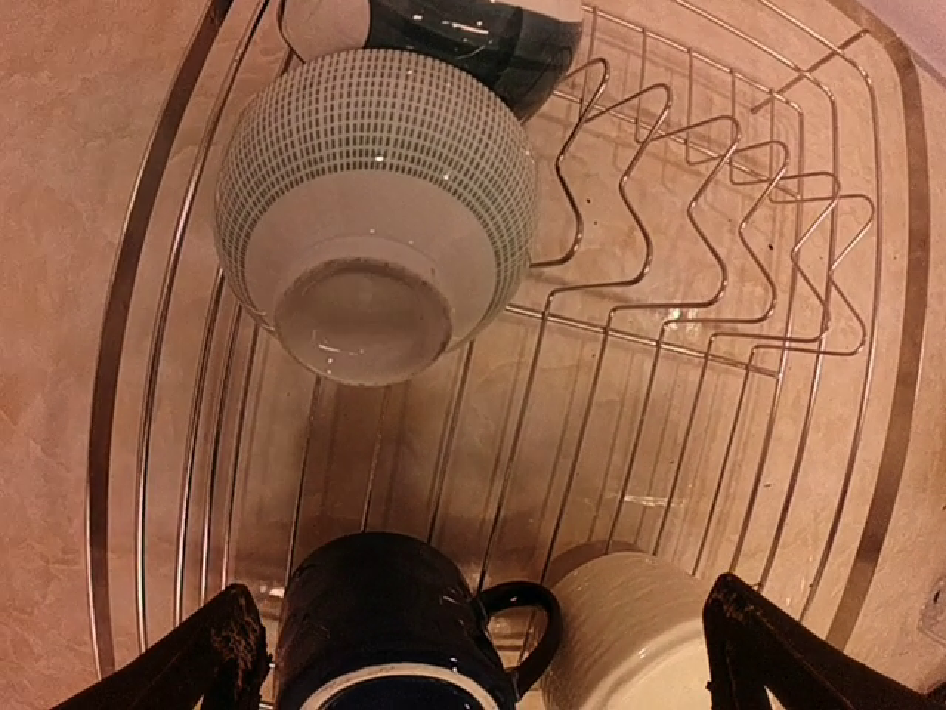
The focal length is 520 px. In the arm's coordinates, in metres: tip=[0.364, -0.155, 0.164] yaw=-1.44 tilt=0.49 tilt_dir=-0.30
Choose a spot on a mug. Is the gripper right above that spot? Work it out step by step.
Mug: pixel (382, 629)
Spot straight below the gripper: (408, 458)
Error right in the picture ≈ -0.019 m
Error up in the picture ≈ -0.033 m
Picture right, in the arm's axes = (cos(yaw), sin(yaw)) = (cos(-1.44), sin(-1.44)) = (0.130, -0.991)
Picture up, in the arm's axes = (-sin(yaw), cos(yaw)) = (0.991, 0.130)
Move = error right × picture right + error up × picture up = -0.019 × (0.130, -0.991) + (-0.033) × (0.991, 0.130) = (-0.035, 0.015) m
New position = tip + move = (0.364, -0.155) + (-0.035, 0.015) = (0.329, -0.140) m
Length of the move = √((-0.035)² + 0.015²) = 0.038 m
Lined up (within 0.02 m)? 0.038 ≥ 0.02, so no
